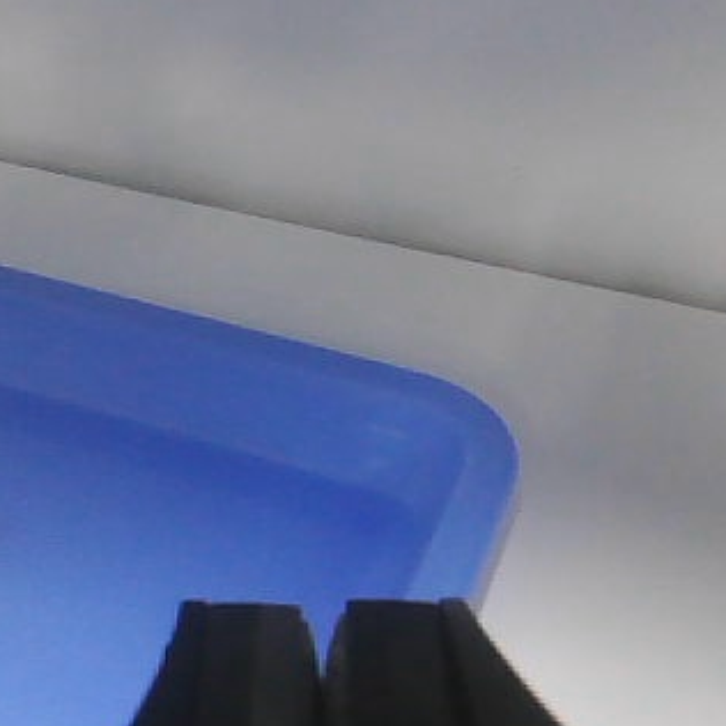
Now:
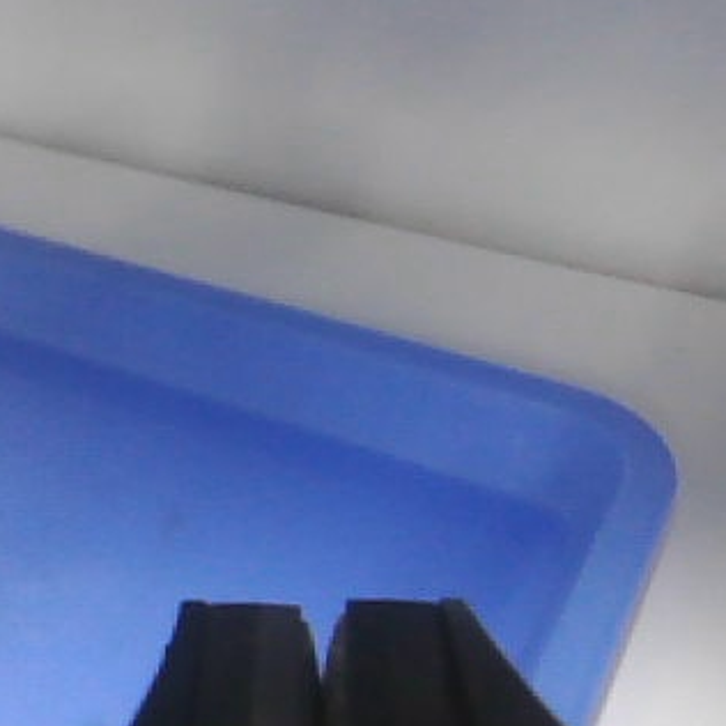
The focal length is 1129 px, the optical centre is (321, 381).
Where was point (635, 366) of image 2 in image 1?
[485, 350]
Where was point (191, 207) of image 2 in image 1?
[30, 197]
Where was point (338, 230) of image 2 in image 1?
[186, 219]
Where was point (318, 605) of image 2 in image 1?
[156, 612]
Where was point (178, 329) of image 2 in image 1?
[7, 325]
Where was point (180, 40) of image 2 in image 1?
[11, 20]
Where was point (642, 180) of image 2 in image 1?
[488, 162]
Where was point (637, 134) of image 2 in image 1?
[482, 116]
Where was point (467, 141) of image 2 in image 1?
[314, 124]
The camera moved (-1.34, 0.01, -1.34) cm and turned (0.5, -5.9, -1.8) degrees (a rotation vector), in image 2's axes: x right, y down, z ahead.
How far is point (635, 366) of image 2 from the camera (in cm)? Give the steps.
In image 1: (485, 350)
Lens distortion: small
Without the rotation = (485, 350) rotated by (-0.5, 5.9, 1.8) degrees = (607, 366)
Shift in x = 607 - 635 = -28 px
Pixels from centre = 607 - 321 = 286 px
Depth = (focal length × move right - pixels from centre × move ahead) / shift = (1129 × (-1.34) - 286 × (-1.34)) / (-28) = (-1512.86 - (-383.24)) / (-28) = -1129.62 / (-28) = 40.3 cm
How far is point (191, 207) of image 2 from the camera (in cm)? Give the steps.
In image 1: (30, 197)
Lens distortion: small
Without the rotation = (30, 197) rotated by (-0.5, 5.9, 1.8) degrees = (157, 204)
Shift in x = 157 - 191 = -34 px
Pixels from centre = 157 - 321 = -164 px
Depth = (focal length × move right - pixels from centre × move ahead) / shift = (1129 × (-1.34) - (-164) × (-1.34)) / (-34) = (-1512.86 - 219.76) / (-34) = -1732.62 / (-34) = 51.0 cm
